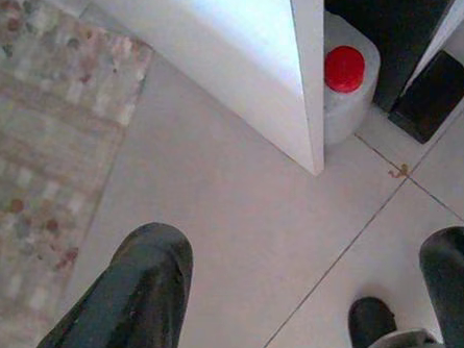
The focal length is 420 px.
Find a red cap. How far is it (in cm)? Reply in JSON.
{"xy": [347, 72], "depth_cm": 39.5}
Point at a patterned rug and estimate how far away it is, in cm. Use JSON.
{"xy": [19, 166], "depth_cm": 71.5}
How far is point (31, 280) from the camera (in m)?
0.708
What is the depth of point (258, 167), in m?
0.653
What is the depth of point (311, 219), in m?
0.643
